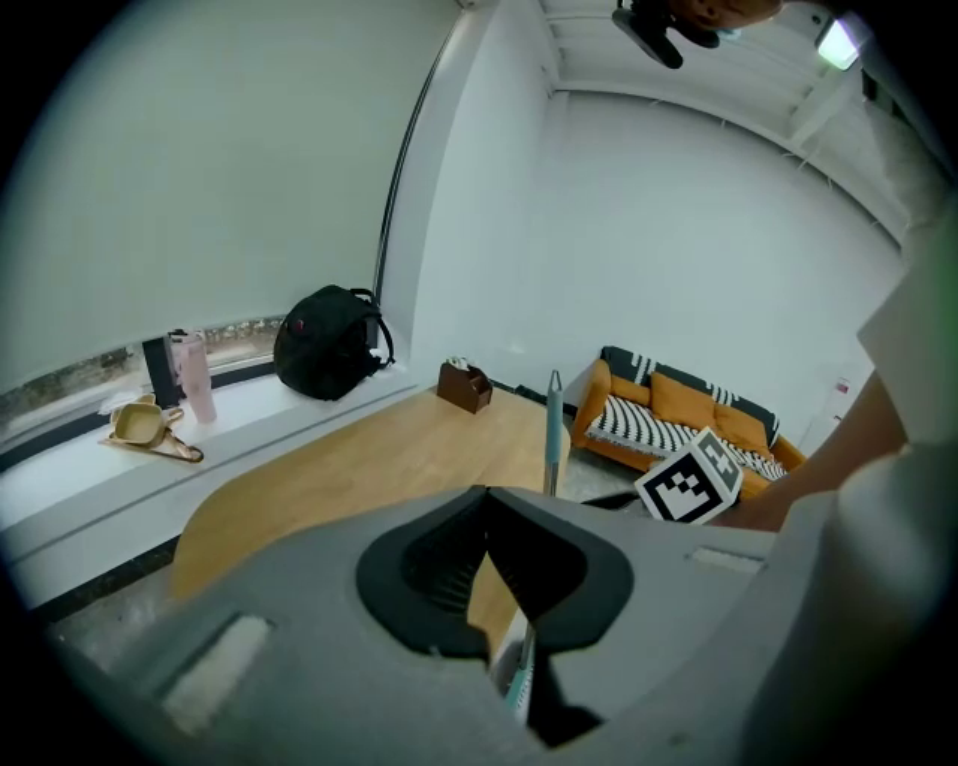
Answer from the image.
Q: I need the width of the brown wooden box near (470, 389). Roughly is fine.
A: 177 mm
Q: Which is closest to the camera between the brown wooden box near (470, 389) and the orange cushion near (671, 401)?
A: the brown wooden box
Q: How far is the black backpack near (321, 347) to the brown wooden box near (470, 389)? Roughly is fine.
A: 462 mm
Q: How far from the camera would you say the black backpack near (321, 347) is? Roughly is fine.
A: 580 mm
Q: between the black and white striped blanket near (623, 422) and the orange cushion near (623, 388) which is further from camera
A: the orange cushion
